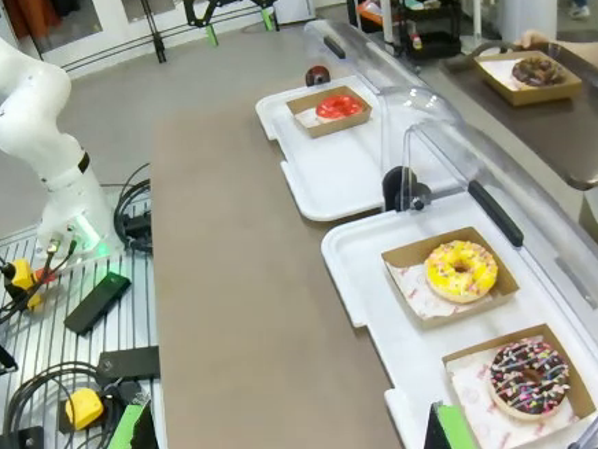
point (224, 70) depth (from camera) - 135.7 in
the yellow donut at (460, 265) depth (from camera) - 24.9 in
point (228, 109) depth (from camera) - 44.8 in
